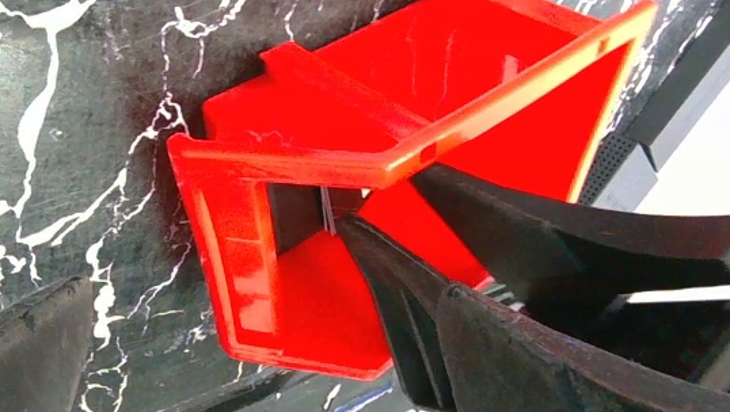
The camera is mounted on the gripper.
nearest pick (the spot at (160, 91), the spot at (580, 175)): the spot at (160, 91)
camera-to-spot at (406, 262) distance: 8.2 inches
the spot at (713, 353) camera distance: 6.7 inches
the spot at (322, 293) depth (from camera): 10.5 inches
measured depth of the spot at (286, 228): 11.0 inches
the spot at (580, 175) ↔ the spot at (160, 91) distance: 7.8 inches
